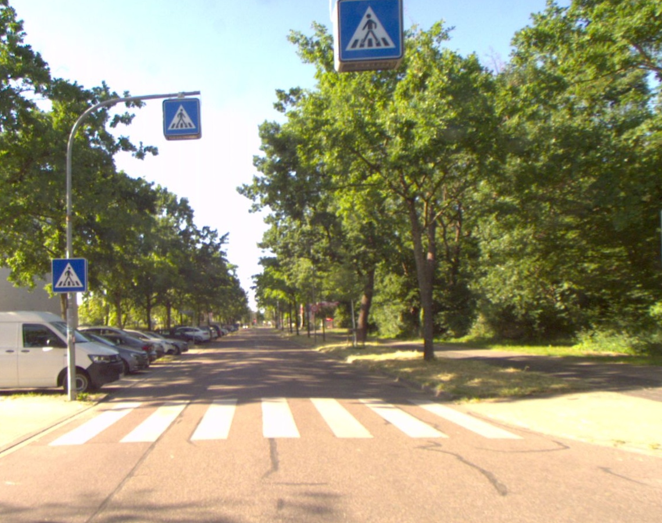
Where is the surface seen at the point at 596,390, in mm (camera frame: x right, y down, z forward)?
(5522, 2843, 12276)

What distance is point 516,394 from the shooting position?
1170cm

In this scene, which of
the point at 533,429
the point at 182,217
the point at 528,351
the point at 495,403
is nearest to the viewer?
the point at 533,429

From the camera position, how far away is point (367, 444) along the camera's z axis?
723 centimetres

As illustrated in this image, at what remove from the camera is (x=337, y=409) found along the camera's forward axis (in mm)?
10309

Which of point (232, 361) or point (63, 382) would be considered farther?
point (232, 361)

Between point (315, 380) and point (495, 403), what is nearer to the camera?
point (495, 403)

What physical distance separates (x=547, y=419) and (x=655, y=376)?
6.22 m

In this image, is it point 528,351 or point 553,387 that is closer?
point 553,387

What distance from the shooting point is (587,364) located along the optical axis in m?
17.9

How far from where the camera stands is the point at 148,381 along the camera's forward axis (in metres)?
15.7

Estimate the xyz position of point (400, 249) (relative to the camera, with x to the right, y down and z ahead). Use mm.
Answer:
(4716, -717, 41447)

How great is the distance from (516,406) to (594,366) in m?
7.44

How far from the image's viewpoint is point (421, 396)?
42.6ft

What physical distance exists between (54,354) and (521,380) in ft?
36.3

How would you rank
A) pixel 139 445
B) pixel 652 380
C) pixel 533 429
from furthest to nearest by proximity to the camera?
pixel 652 380, pixel 533 429, pixel 139 445

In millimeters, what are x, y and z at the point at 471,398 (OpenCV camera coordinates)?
(2802, 2895, 11405)

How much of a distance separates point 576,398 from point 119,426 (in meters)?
8.98

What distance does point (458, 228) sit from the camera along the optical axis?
165 feet

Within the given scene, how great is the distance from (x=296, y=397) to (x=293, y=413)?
87.8 inches

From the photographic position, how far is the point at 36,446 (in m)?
7.01

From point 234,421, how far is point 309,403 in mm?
2430

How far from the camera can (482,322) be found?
31.8 metres
